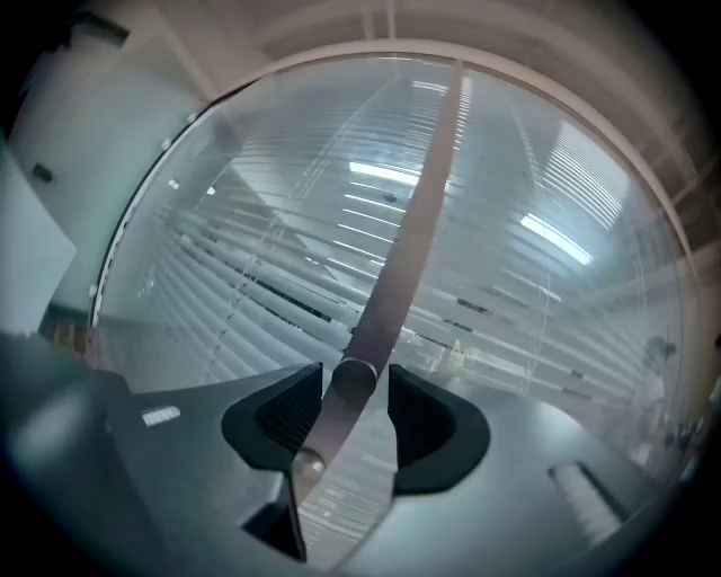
[request] the depth at the spot at pixel <399, 307> (cm)?
[reply] 11 centimeters
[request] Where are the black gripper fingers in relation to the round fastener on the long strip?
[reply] The black fingers are on either side of the strip, just below the dark round fastener.
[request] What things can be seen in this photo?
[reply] A large clear curved panel, a long curved strip with round fasteners, window blinds, bright lights, a wall and black gripper fingers are in view.
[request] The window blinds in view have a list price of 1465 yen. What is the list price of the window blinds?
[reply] The list price of the window blinds is 1465 yen.
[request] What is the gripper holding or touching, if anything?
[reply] The black fingers are on either side of a long curved strip with round fasteners, though it's hard to tell whether they are touching it.
[request] Need depth of the round knob at <354, 379> from the camera. Report lengths in cm.
[reply] 10 centimeters
